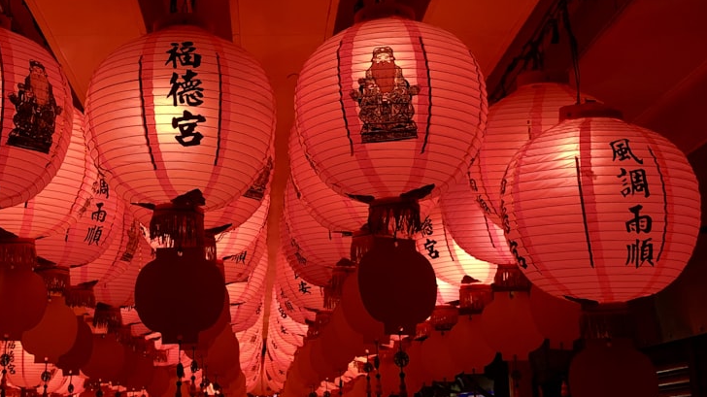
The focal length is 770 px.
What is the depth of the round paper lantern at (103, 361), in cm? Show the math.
Edge pixels: (103, 335), (103, 382)
Real size ≈ 26.5 cm
Size in pixels = 382 - 335 = 47 px
Distance = focal length × real size / size in pixels = 770 × 26.5 / 47 = 434.1 cm
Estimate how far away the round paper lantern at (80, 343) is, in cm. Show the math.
Edge pixels: (88, 323), (65, 374)
Real size ≈ 28.1 cm
Size in pixels = √((88 - 65)² + (374 - 323)²) = 56 px
Distance = focal length × real size / size in pixels = 770 × 28.1 / 56 = 386.4 cm
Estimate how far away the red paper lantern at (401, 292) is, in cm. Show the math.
Edge pixels: (397, 238), (397, 333)
Real size ≈ 29.8 cm
Size in pixels = 333 - 238 = 95 px
Distance = focal length × real size / size in pixels = 770 × 29.8 / 95 = 241.5 cm
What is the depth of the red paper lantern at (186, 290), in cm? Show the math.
Edge pixels: (173, 248), (173, 342)
Real size ≈ 28.8 cm
Size in pixels = 342 - 248 = 94 px
Distance = focal length × real size / size in pixels = 770 × 28.8 / 94 = 235.9 cm
